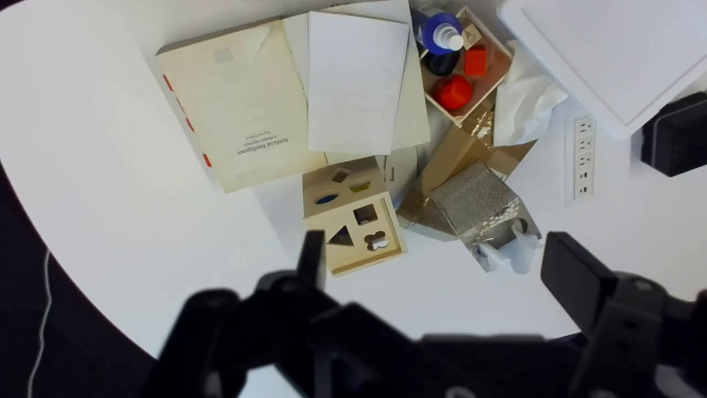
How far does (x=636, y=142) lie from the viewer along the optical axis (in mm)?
817

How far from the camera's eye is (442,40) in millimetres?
499

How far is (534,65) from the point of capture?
634mm

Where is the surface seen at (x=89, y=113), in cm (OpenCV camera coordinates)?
(-42.0, -13.6, 63.7)

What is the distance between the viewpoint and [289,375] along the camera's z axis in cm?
11.2

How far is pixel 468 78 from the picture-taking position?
0.682m

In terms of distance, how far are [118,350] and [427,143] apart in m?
2.177

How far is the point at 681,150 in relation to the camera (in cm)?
77.4

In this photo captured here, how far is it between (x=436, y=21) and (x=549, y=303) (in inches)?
32.96

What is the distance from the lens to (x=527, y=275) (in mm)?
985

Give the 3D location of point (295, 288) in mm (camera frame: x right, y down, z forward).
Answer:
(-17, 25, 114)

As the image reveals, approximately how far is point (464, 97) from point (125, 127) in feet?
1.825

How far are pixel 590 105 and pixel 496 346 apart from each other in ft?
2.159

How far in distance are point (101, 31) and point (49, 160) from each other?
0.795ft

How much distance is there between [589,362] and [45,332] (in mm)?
2594

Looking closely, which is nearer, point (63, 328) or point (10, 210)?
point (10, 210)

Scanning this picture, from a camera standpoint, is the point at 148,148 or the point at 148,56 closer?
the point at 148,56

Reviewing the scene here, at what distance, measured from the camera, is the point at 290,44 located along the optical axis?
0.582 m

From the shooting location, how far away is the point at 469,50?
642 millimetres

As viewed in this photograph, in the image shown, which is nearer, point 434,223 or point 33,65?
point 33,65

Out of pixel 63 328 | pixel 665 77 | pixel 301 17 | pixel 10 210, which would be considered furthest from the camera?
pixel 63 328

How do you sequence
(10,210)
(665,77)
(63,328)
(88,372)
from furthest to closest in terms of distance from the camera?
(88,372), (63,328), (10,210), (665,77)

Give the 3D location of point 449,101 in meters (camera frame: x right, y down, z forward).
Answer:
(0.153, -0.163, 0.668)
